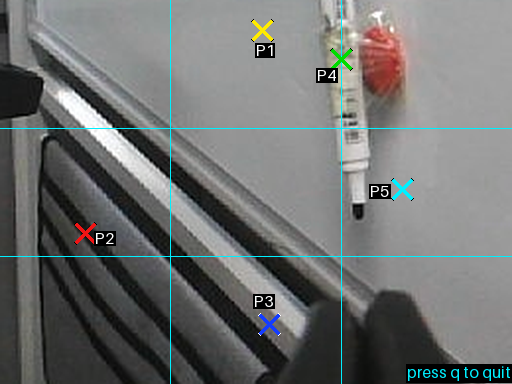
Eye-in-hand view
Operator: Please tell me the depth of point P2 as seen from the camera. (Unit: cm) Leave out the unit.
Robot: 80.3
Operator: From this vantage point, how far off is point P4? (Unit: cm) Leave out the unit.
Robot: 39.2
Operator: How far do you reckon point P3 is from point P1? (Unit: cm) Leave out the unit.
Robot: 16.2
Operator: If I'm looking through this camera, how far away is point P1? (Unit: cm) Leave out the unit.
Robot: 49.3
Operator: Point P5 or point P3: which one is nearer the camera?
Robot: point P5
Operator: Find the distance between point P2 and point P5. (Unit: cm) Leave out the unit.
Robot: 44.4
